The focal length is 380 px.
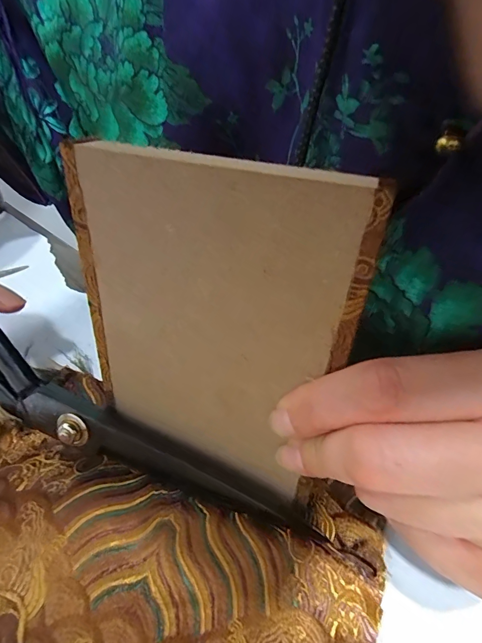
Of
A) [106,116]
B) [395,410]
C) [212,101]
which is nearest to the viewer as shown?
[395,410]

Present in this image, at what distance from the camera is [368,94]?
148 millimetres

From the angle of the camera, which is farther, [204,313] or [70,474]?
[70,474]

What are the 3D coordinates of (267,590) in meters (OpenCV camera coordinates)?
(0.010, 0.100, 0.140)

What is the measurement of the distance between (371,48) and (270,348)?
121 mm

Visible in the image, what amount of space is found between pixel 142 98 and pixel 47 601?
25.5 cm

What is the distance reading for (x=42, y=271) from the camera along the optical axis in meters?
0.328

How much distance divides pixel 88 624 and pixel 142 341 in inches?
3.96

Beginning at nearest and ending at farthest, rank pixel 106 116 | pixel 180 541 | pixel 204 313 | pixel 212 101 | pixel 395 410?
pixel 395 410, pixel 204 313, pixel 180 541, pixel 212 101, pixel 106 116

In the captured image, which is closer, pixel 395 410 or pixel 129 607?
pixel 395 410

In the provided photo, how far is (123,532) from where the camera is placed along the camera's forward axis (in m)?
0.151

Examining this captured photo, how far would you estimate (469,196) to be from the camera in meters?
0.142

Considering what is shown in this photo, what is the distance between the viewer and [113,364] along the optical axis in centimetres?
15.7

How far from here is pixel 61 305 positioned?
0.285m

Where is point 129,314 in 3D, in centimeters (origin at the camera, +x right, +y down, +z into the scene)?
(-4.1, -0.3, 13.7)

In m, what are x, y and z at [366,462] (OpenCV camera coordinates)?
(0.034, 0.038, 0.101)

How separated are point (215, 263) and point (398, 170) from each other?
9.1 centimetres

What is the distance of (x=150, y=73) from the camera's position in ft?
0.726

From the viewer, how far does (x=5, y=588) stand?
138 mm

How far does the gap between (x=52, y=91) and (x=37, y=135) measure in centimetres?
3.4

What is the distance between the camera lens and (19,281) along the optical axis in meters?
0.314

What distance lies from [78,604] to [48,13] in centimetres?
30.8
